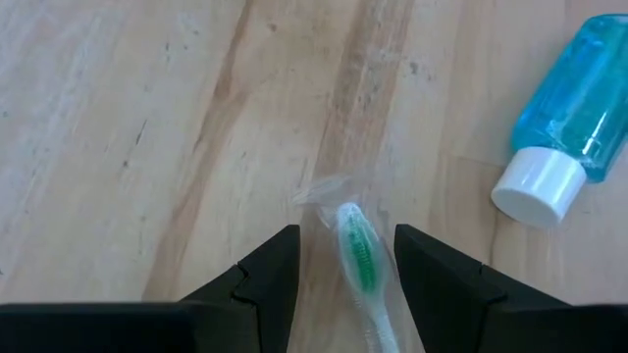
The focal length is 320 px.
need the TCP aimed at the blue mouthwash bottle near 568,117, camera frame up or down? Reply in plain English. -> From the wrist cam's viewpoint, getting the tool on the blue mouthwash bottle near 568,117 means going up.
sideways move needed to align with the blue mouthwash bottle near 568,117? Reply in plain English. -> Taken left-right from the claw, the blue mouthwash bottle near 568,117 is located 3.1 inches right.
What is the distance between the camera and the blue mouthwash bottle near 568,117? Reply in plain English. -> From the viewpoint of this photo, the blue mouthwash bottle near 568,117 is 4.3 inches away.
